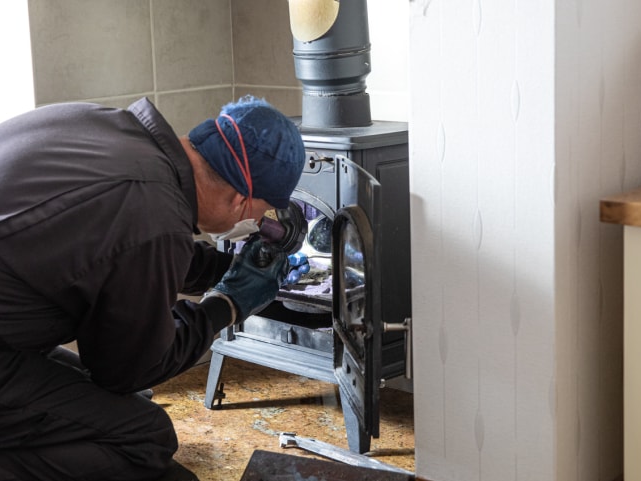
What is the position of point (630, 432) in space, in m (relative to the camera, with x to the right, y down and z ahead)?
(0.64, 0.40, 2.06)

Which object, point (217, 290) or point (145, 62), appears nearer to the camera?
point (217, 290)

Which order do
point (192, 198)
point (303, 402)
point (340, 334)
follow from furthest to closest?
point (303, 402) → point (340, 334) → point (192, 198)

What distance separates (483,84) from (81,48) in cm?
132

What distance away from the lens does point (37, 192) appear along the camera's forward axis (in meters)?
1.84

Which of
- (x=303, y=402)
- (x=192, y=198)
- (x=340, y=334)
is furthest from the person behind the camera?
(x=303, y=402)

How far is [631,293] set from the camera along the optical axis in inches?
78.8

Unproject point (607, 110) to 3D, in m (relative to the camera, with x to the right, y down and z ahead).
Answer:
(0.60, -0.27, 2.08)

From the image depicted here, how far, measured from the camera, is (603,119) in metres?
2.07

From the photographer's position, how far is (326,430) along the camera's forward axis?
8.95 feet

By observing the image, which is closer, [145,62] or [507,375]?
[507,375]

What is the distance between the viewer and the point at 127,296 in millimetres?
1842

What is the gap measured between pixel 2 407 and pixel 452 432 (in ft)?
3.15

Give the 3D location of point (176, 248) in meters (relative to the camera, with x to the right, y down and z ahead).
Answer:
(-0.27, 0.01, 1.86)

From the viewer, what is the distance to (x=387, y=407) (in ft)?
9.48

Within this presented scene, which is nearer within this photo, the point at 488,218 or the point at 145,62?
the point at 488,218

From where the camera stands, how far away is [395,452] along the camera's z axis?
8.44 ft

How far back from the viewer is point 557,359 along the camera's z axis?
2.02 meters

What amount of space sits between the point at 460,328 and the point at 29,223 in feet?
3.05

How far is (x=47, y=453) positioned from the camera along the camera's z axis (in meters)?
2.08

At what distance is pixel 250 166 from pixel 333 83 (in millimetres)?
683

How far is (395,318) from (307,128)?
555mm

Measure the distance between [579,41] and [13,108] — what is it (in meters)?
1.58
